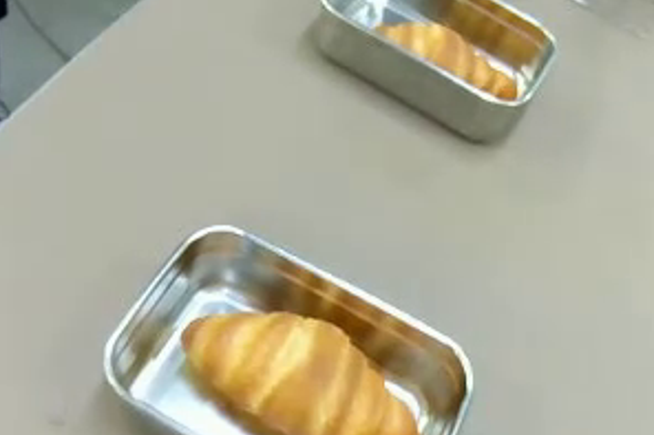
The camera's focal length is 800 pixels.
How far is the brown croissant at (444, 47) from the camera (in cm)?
65.3
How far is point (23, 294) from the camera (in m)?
0.474
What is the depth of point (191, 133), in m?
0.564
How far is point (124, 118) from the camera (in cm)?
56.1
